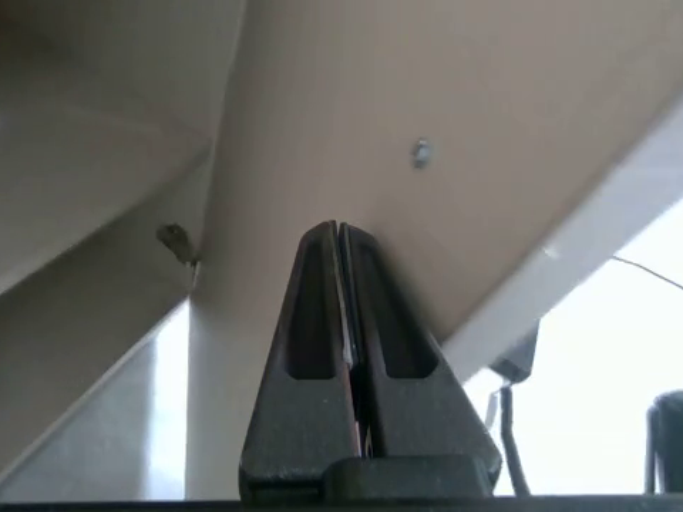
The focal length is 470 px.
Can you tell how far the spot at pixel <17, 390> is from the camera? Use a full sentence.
The spot at pixel <17, 390> lies at roughly 0.455 m from the camera.

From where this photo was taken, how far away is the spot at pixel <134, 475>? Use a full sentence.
Along the camera's viewing axis, the spot at pixel <134, 475> is 0.628 m out.

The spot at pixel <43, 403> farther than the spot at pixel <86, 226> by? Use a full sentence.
The difference in camera distance, the spot at pixel <43, 403> minus the spot at pixel <86, 226>, is 0.112 m.

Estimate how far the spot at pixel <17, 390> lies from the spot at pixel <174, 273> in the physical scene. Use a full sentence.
The spot at pixel <174, 273> and the spot at pixel <17, 390> sit about 0.234 m from each other.

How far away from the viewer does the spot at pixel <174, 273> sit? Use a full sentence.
The distance from the camera to the spot at pixel <174, 273> is 0.626 m.

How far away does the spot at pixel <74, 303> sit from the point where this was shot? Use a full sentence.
From where the picture was taken, the spot at pixel <74, 303> is about 0.547 m away.

